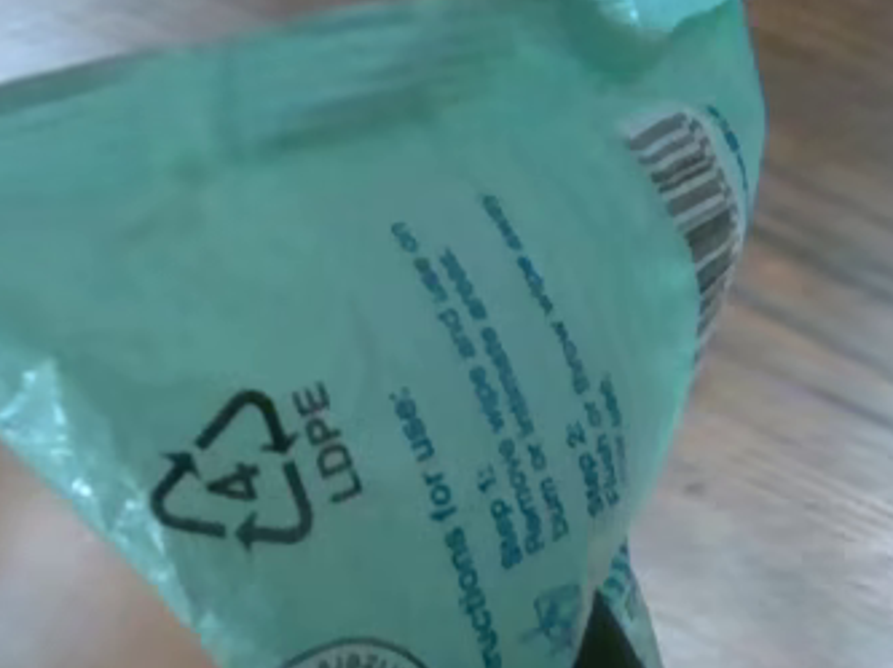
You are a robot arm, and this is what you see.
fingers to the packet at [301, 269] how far Around 0.053 m, I'd say.
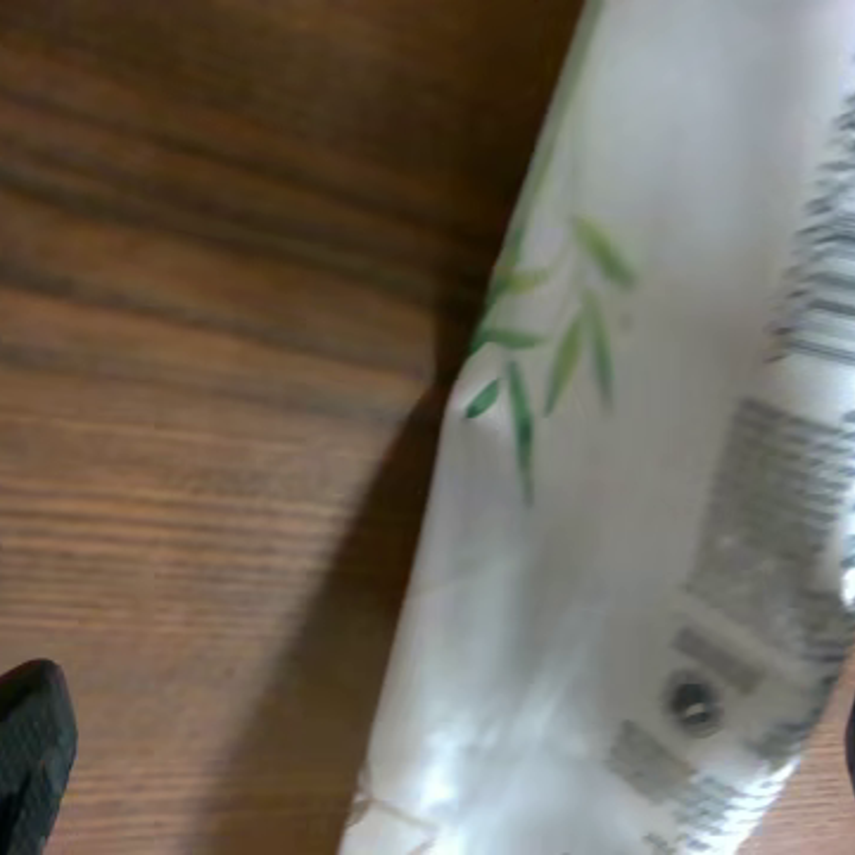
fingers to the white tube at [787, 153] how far Around 0.072 m, I'd say.
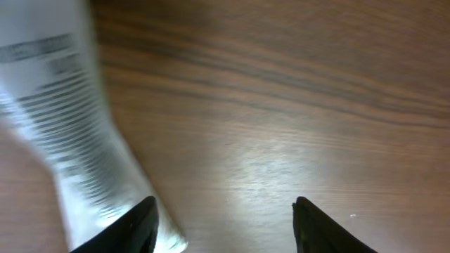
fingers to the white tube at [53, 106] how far Around 0.091 m, I'd say.
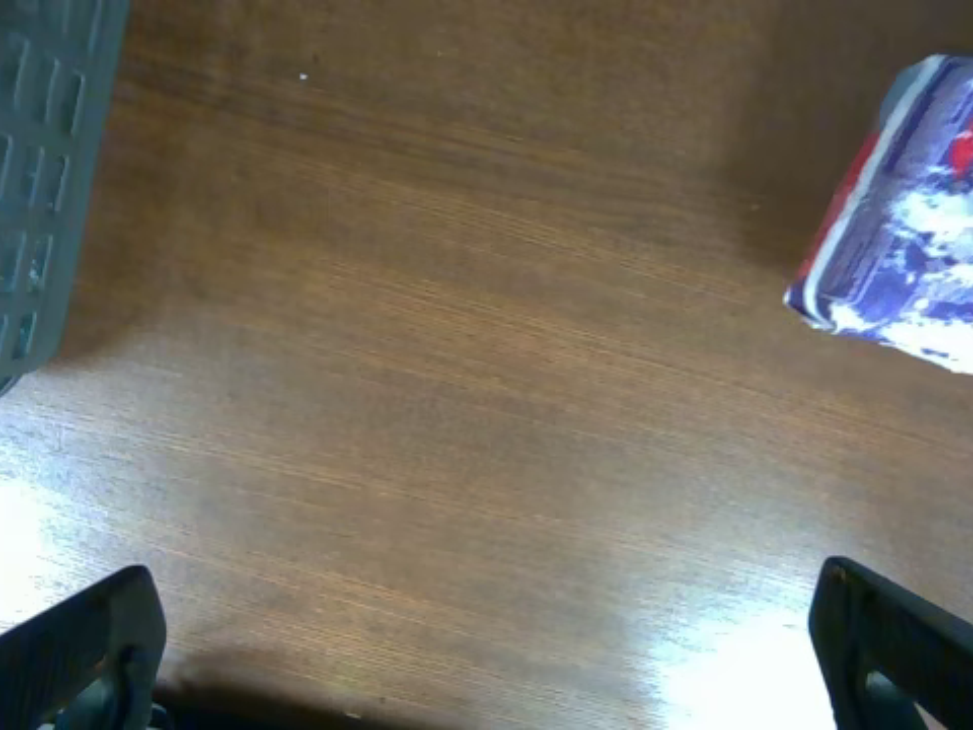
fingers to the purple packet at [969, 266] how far Around 0.267 m, I'd say.
